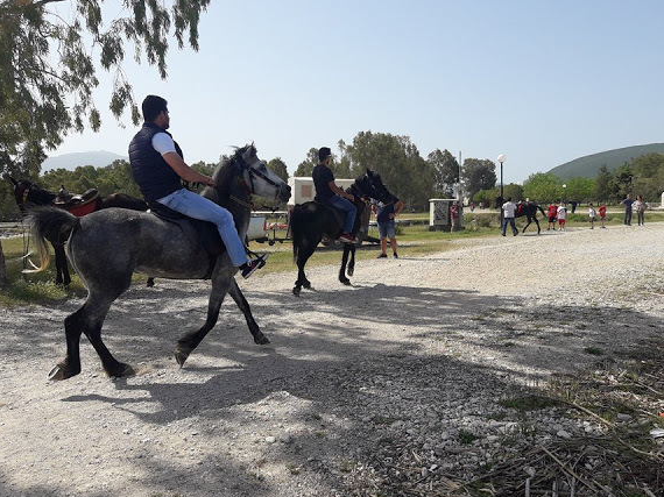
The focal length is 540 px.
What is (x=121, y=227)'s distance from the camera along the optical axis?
5544mm

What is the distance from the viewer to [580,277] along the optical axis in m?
11.7

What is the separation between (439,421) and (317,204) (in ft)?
24.4

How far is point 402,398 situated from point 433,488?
144 centimetres

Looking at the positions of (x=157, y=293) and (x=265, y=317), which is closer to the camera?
(x=265, y=317)

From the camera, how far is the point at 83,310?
5553mm

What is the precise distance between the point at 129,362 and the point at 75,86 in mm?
9364

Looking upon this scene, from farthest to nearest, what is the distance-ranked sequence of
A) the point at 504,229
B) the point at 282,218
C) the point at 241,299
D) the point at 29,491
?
the point at 282,218, the point at 504,229, the point at 241,299, the point at 29,491

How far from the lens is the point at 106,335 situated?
305 inches

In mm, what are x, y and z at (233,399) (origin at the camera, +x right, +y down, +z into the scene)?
(-897, 1381, 4920)

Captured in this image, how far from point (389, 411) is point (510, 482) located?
1333mm

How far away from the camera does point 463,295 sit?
10.4m

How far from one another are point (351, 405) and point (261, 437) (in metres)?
0.89

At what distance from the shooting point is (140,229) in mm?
5665

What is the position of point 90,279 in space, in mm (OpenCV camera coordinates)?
(-2449, 319, 5489)

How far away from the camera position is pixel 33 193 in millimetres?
11552

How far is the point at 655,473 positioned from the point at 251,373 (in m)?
3.76

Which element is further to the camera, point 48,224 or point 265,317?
point 265,317

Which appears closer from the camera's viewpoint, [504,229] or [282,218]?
[504,229]

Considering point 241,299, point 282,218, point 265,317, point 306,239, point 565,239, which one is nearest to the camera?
point 241,299

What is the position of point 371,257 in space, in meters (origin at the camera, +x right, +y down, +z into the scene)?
(1.31, 0.32, 18.27)

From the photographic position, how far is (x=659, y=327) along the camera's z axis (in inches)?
279

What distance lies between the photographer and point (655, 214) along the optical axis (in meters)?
46.5
